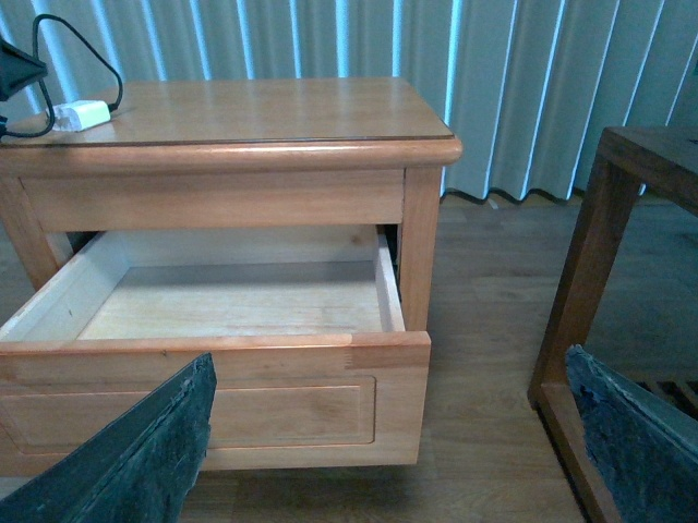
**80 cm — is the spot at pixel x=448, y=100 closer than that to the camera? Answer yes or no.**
no

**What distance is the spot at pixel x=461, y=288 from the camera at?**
104.7 cm

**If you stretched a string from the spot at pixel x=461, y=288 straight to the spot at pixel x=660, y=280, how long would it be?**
49.9 cm

